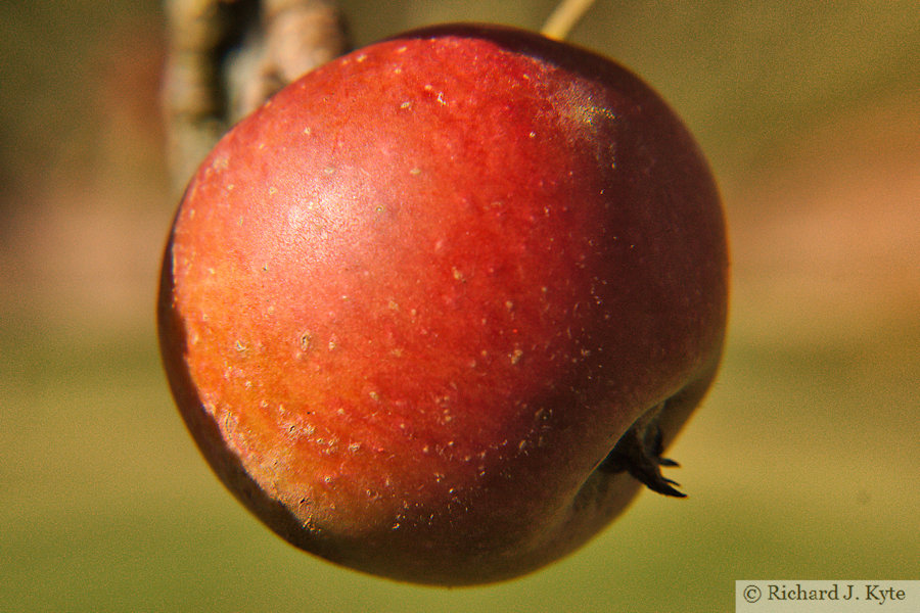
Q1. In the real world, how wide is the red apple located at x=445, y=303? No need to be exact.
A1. approximately 7 cm

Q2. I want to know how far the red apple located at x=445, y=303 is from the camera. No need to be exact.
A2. approximately 9 cm

